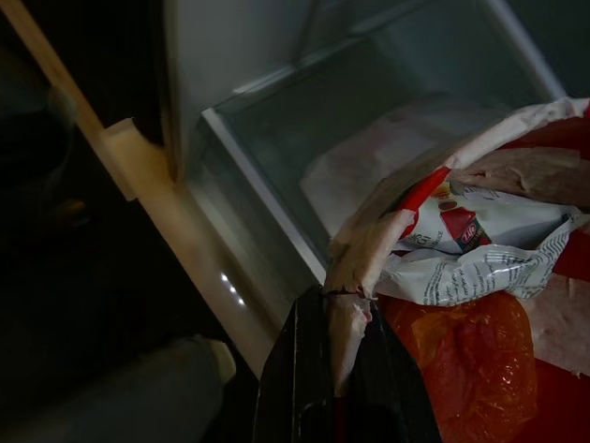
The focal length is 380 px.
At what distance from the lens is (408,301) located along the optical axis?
0.11 meters

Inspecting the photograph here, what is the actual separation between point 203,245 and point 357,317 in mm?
519

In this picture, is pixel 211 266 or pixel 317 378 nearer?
pixel 317 378

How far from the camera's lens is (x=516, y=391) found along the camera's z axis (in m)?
0.13

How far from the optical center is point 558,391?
144mm

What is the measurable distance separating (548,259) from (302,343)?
0.10m

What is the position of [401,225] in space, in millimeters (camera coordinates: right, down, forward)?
(21, 1, 75)

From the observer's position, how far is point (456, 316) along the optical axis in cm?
12.9

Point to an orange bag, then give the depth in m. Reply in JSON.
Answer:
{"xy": [464, 364], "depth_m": 0.129}

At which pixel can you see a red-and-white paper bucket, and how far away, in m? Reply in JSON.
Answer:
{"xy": [390, 233], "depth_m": 0.075}

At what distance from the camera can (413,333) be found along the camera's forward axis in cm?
12.4

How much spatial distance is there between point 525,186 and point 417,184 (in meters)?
0.08

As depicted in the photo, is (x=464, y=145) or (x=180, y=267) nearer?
(x=464, y=145)

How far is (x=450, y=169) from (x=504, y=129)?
1.6cm

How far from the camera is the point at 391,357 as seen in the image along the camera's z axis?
0.07 metres

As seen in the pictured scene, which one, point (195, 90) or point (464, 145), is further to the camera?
point (195, 90)

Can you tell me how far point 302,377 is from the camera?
2.74 inches

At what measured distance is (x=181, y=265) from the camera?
55.9cm

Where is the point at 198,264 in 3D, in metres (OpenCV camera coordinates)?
(-0.145, 0.065, 0.564)
